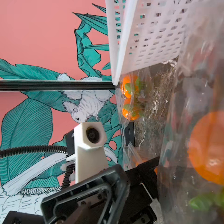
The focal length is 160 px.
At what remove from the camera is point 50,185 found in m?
0.716

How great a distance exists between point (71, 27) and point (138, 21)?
457mm

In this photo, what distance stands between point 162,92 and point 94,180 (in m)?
0.247

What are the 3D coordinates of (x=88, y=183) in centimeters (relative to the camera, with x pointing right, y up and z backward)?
(-1.7, -5.0, -12.2)

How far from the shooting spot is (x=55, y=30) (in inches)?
21.68

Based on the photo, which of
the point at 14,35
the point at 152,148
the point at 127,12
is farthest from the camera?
the point at 14,35

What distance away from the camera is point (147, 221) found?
173 mm

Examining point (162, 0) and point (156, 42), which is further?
point (156, 42)

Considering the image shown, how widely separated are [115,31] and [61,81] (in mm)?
599

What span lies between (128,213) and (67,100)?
0.716m

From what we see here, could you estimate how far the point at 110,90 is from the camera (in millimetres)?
858

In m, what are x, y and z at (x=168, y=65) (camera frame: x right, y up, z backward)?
(0.107, 0.083, -0.286)

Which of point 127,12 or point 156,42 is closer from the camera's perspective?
point 127,12

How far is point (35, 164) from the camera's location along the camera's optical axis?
73.9 centimetres

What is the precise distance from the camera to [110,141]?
779 millimetres

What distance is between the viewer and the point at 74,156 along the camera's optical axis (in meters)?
0.199

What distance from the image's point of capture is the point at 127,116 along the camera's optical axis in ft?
1.357

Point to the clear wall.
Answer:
(180,171)
